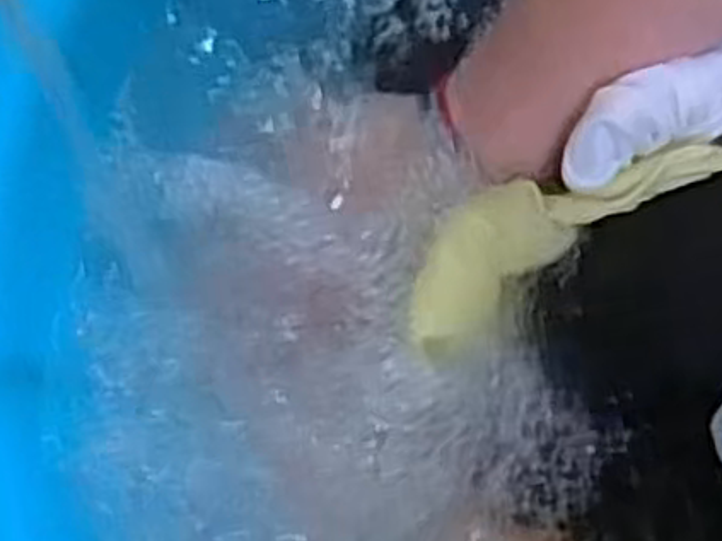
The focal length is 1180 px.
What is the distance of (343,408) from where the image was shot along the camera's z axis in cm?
37.0

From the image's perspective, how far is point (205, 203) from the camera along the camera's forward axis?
1.309 feet

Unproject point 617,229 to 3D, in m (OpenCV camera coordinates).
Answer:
(0.089, -0.014, 0.408)

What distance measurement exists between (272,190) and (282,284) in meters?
0.036

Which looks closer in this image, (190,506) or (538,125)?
(190,506)

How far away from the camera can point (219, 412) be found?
14.62 inches

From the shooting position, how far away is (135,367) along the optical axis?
376 mm

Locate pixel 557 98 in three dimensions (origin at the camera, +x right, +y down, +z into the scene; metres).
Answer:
(0.065, -0.057, 0.391)

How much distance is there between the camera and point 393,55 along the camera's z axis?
17.08 inches

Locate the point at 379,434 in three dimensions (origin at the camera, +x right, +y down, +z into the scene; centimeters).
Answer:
(0.6, 5.1, 36.2)

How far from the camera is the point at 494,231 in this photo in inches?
15.52

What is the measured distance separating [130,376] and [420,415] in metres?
0.093

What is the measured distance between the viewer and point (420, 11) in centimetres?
43.6

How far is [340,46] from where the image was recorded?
1.434 ft

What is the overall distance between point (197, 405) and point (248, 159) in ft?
0.302

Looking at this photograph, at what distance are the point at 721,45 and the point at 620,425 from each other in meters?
0.125

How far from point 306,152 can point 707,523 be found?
184 millimetres

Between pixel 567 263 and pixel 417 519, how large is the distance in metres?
0.109

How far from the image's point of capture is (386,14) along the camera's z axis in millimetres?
440
